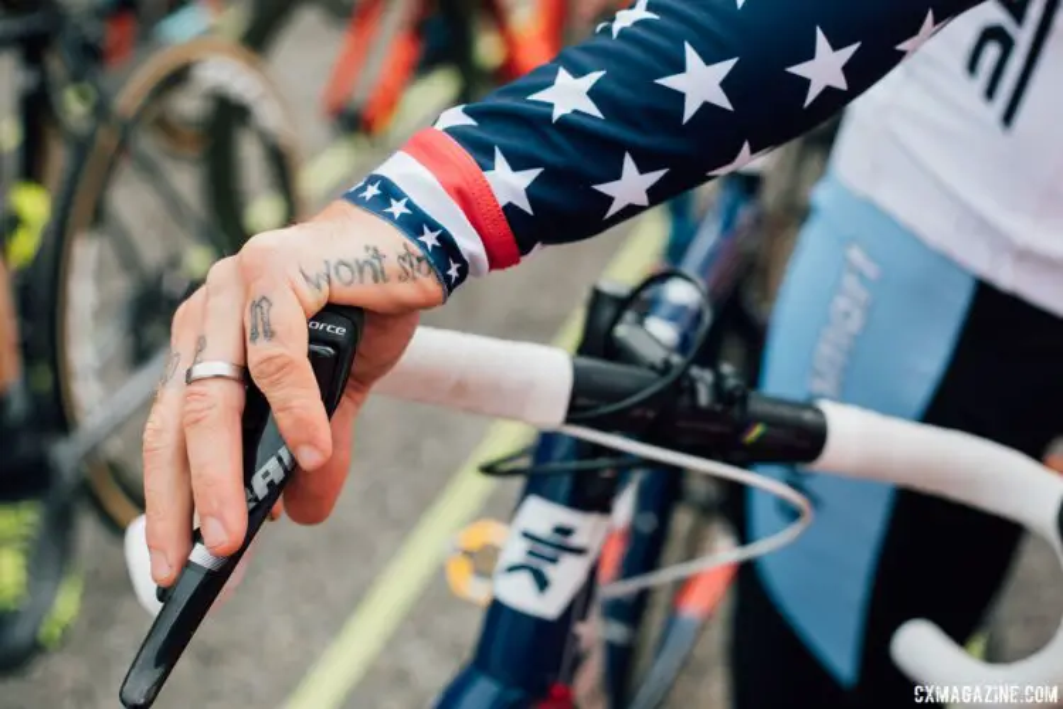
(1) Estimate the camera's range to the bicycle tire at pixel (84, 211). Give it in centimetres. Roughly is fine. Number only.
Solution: 207
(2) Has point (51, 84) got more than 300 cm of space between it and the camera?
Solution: No
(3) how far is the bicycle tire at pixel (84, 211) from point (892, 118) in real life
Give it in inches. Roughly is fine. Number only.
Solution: 45
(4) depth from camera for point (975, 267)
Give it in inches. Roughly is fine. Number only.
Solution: 50
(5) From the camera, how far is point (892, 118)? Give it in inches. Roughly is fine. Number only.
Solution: 52
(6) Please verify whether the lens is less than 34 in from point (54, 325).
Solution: No
